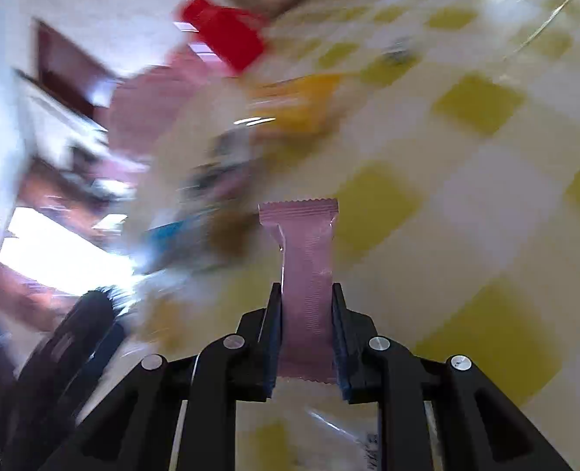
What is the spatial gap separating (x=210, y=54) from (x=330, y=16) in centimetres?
28.5

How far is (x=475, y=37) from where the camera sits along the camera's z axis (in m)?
0.140

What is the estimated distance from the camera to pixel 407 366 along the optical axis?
6.3cm

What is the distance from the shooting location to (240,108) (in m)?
0.384

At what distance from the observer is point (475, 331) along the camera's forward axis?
3.34 inches

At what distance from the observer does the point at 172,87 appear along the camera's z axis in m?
1.050

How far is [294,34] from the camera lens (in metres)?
0.431

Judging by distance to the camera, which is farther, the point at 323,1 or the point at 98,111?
the point at 98,111

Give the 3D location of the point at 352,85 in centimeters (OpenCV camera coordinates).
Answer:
(5.7, -13.9, 21.6)

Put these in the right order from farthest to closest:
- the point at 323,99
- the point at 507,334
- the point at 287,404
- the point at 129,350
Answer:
the point at 129,350 > the point at 323,99 > the point at 287,404 > the point at 507,334

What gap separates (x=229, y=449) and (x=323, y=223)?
0.100 m

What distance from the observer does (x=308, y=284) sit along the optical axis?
11.0cm

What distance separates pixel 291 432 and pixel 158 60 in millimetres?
1689

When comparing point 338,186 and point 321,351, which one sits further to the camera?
point 338,186

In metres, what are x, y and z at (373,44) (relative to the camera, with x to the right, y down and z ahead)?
(0.090, -0.212, 0.231)

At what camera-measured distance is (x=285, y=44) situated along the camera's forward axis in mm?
432

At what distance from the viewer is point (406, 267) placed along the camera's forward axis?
0.119 m

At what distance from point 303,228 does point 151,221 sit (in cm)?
38.6

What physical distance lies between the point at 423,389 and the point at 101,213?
18.208 feet

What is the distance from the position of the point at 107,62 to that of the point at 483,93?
1.990m

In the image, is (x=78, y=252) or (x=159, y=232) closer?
(x=159, y=232)

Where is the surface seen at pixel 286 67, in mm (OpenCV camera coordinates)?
(-9, -256, 351)

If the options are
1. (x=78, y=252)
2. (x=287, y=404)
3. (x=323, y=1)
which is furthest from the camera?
(x=78, y=252)
